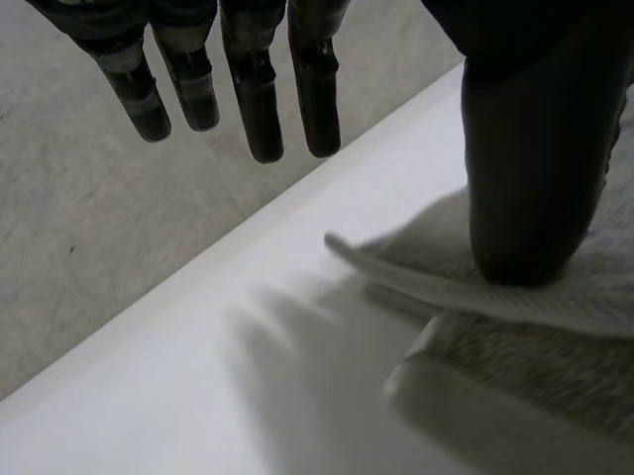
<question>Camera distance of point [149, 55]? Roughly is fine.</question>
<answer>50 centimeters</answer>
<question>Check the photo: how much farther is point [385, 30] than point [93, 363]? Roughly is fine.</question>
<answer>31 centimeters</answer>
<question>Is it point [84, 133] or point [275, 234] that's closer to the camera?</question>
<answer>point [275, 234]</answer>
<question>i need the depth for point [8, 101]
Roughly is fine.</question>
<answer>44 centimeters</answer>
